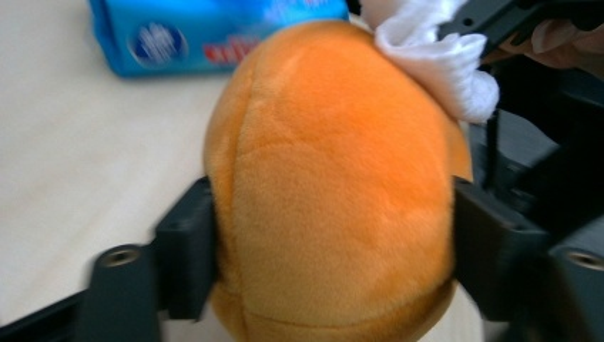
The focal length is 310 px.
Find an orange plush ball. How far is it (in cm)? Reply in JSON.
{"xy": [335, 187], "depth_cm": 7.0}
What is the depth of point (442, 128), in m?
0.089
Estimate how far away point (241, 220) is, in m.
0.073
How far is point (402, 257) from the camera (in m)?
0.070
